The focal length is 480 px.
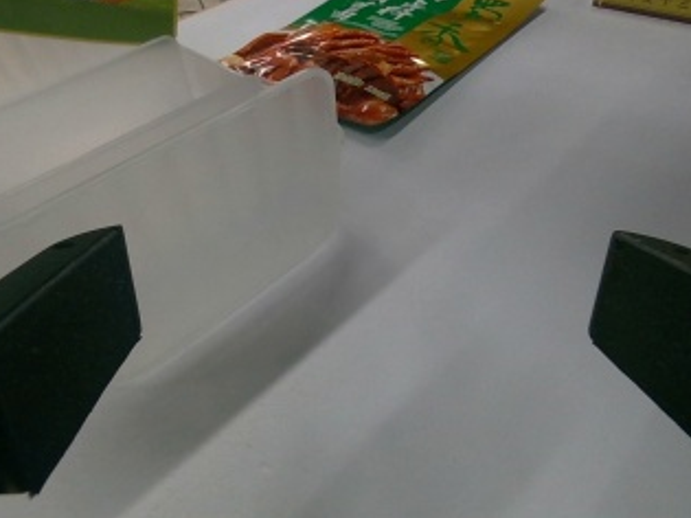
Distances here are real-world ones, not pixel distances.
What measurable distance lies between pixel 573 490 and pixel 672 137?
0.22 m

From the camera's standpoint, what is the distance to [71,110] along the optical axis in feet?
0.79

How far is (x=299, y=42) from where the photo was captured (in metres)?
0.35

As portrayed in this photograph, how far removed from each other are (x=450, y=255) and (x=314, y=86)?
10.0cm

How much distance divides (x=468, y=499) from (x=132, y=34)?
0.849 feet

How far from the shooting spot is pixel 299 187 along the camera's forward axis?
18.5cm

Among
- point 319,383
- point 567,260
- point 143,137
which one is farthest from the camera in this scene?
point 143,137

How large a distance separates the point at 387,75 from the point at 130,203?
0.744 ft

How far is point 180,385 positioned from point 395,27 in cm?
30.3

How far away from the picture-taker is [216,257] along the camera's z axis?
172 mm

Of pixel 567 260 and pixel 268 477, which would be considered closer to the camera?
pixel 268 477

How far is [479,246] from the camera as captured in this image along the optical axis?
0.22 metres

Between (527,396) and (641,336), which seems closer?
(641,336)

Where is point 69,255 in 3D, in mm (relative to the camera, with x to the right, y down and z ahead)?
(-42, -1, 71)

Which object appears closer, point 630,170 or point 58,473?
point 58,473

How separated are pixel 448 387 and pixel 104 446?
0.12 metres

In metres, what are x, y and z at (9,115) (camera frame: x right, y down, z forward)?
(-0.163, -0.070, 0.224)

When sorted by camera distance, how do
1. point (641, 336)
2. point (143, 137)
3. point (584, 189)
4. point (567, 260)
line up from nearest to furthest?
point (641, 336) < point (567, 260) < point (584, 189) < point (143, 137)

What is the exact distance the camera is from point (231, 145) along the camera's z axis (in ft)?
0.48

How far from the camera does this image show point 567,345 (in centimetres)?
18.3

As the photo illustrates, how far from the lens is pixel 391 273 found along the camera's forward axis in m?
0.21

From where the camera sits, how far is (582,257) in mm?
212

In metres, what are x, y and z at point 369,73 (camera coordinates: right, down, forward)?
(0.016, -0.123, 0.315)
